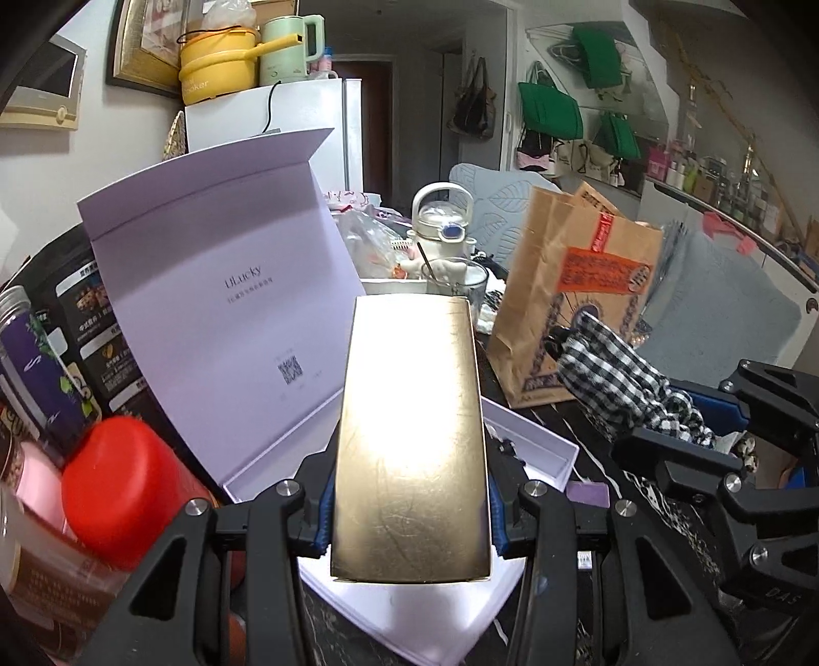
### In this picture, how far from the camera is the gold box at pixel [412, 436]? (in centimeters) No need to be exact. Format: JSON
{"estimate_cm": 9}

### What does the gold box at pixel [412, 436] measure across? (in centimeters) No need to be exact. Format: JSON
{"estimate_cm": 4}

